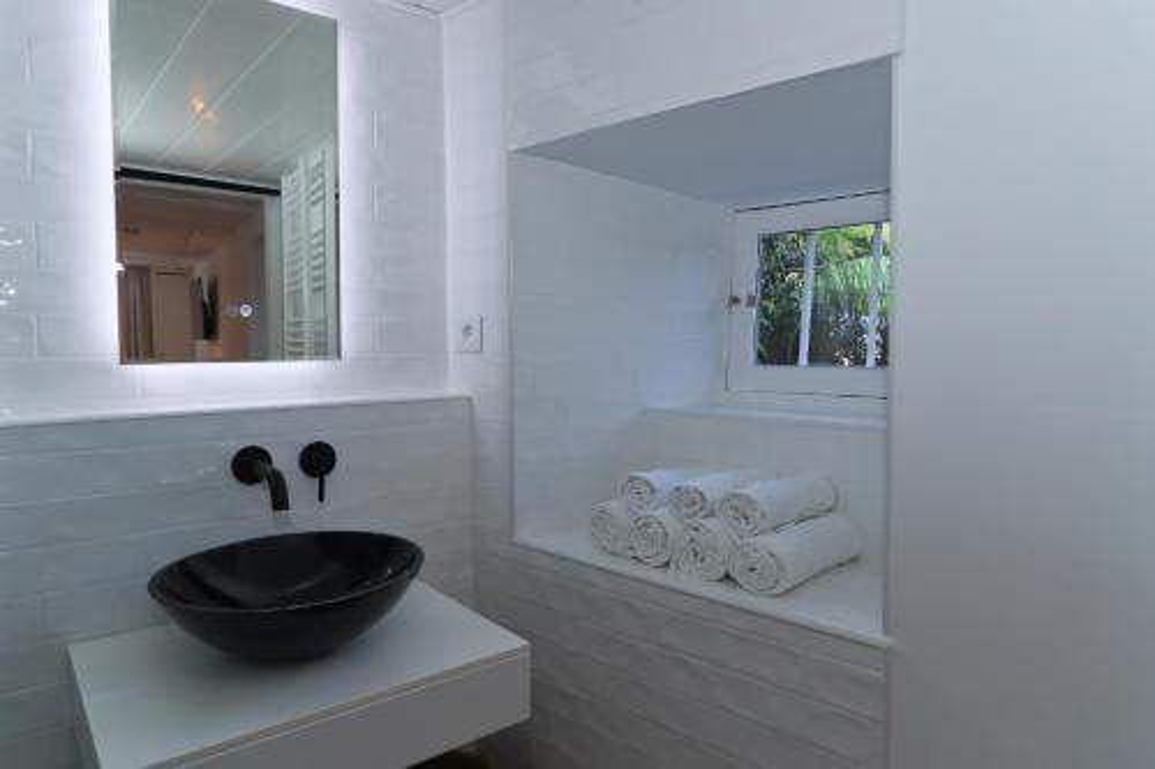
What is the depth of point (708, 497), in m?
1.783
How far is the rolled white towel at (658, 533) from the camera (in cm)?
179.4
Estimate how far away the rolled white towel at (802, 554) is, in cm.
163.0
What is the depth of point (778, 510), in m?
1.713
